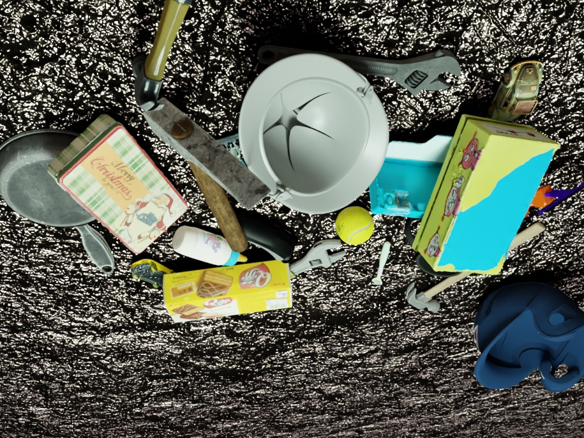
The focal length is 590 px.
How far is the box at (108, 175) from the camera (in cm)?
83.3
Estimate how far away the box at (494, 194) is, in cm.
85.3
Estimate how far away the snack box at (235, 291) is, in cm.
109.4
